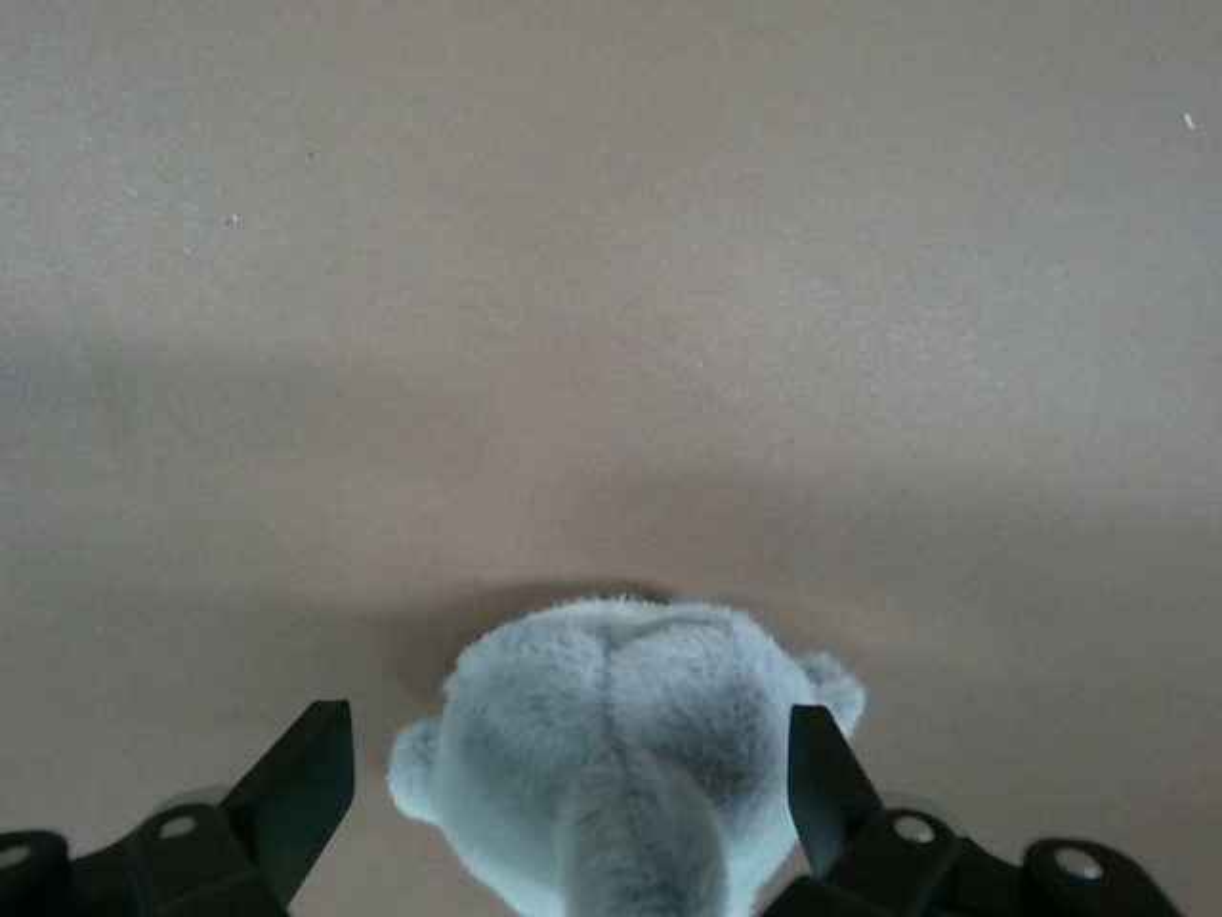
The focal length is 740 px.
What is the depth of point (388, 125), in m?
0.18
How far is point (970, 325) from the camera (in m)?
0.21
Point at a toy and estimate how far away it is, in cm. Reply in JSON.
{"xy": [600, 765], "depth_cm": 14.1}
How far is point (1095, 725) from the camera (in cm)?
23.3
